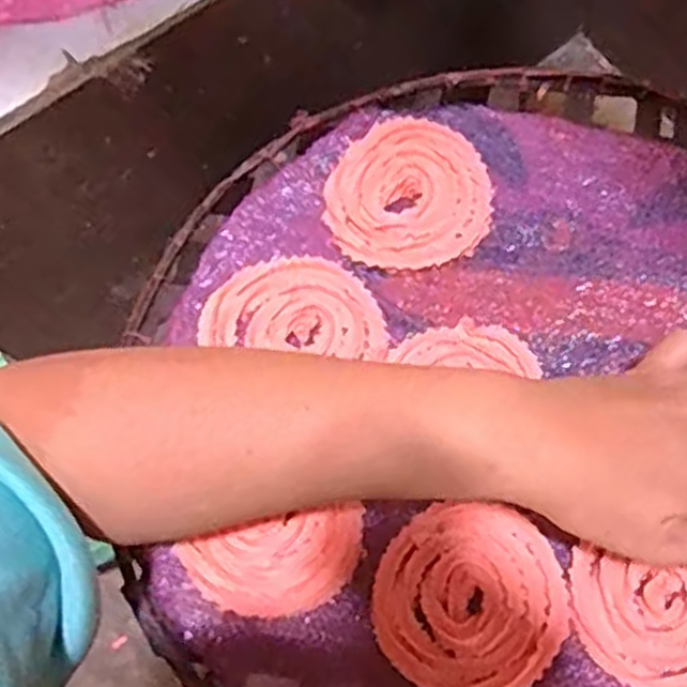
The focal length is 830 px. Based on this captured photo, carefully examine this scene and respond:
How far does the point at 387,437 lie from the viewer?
0.967 feet

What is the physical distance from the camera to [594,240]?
1.367ft

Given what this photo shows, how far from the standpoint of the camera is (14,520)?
0.273m

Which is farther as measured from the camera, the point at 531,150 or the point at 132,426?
the point at 531,150

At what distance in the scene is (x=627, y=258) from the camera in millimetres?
409

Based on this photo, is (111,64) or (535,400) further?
(111,64)

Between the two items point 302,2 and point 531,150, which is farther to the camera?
point 302,2

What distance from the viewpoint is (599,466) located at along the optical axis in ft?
0.949

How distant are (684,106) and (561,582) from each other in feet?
0.871

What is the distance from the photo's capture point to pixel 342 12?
0.517 meters

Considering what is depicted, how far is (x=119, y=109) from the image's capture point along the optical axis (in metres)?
0.484

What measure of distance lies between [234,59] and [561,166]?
0.200m

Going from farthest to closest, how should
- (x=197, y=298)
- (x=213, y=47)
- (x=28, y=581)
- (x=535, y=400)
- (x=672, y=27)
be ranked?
1. (x=672, y=27)
2. (x=213, y=47)
3. (x=197, y=298)
4. (x=535, y=400)
5. (x=28, y=581)

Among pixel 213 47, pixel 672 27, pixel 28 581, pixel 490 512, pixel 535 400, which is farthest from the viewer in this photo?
pixel 672 27

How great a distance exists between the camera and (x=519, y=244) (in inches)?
16.65

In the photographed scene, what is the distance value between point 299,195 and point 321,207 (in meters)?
0.014

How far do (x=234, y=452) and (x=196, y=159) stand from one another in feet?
0.959

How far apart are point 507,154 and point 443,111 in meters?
0.044

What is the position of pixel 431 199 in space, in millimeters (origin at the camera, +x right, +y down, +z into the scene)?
(47, -74, 433)

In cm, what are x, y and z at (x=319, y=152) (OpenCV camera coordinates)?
(-1.1, -10.2, 45.9)

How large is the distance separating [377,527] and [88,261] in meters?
0.284

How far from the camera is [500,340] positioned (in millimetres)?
401

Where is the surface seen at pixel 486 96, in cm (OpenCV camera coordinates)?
(8.0, -13.7, 46.4)
